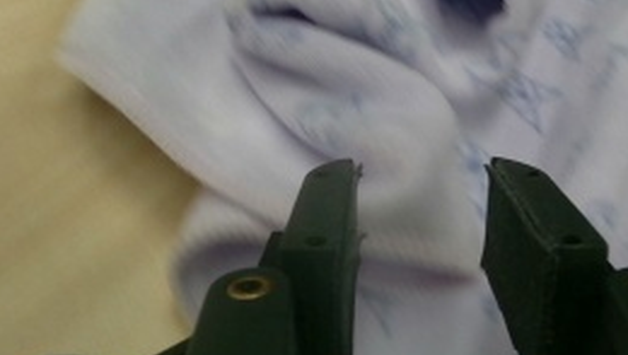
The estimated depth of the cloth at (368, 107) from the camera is 14.3 cm.
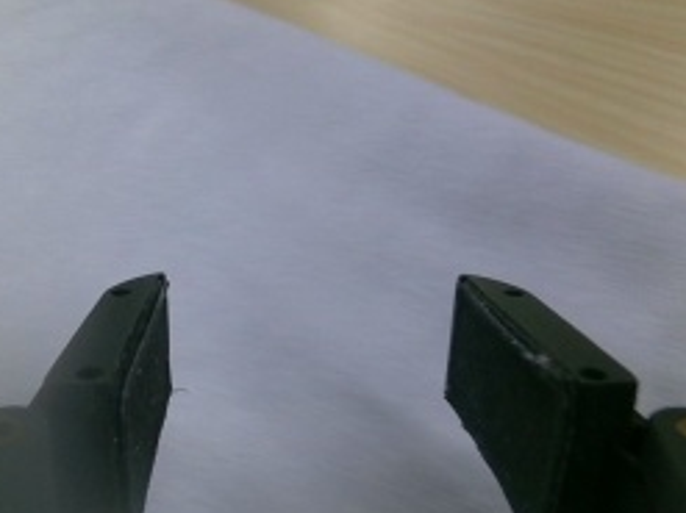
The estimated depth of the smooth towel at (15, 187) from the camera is 19.7 cm.
